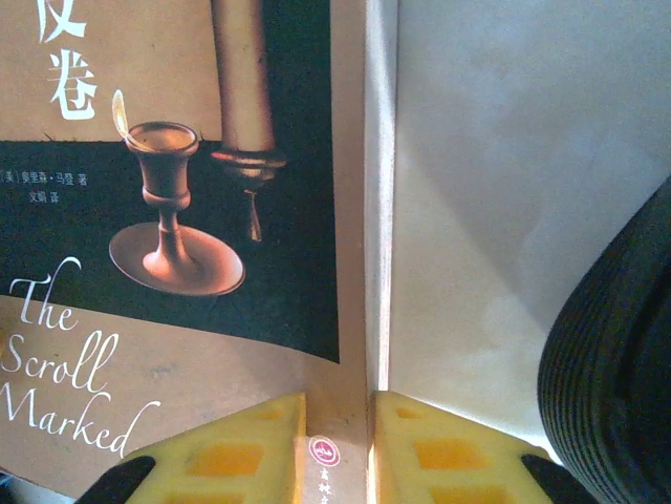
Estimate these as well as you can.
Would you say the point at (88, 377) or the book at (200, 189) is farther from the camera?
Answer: The point at (88, 377)
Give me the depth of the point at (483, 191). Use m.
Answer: Approximately 0.081 meters
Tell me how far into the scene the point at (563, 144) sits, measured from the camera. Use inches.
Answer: Approximately 2.9 inches
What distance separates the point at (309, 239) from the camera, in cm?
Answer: Approximately 7.9 centimeters
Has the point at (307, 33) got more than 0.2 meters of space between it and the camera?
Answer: No
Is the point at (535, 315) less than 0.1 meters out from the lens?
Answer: Yes
